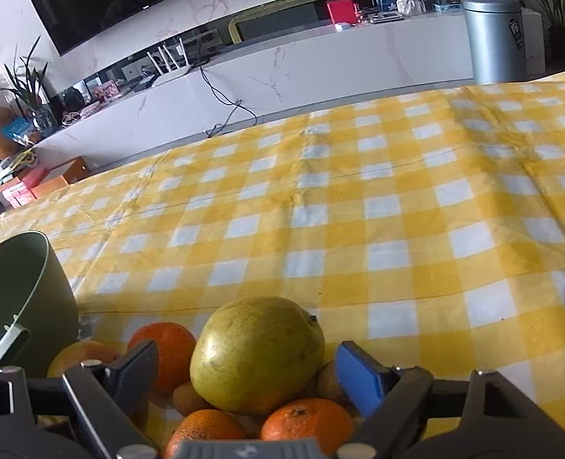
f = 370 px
Would you say pixel (x=206, y=225) is behind pixel (x=24, y=140), depth-wise, from the camera's view?
Answer: No.
What's the distance to pixel (x=225, y=3) from the camera position?
Answer: 1.57m.
What's the camera's distance to pixel (x=515, y=183)?
Answer: 0.27m.
Checking: how far is pixel (x=69, y=18) from my camera right now?
Answer: 1.50m.
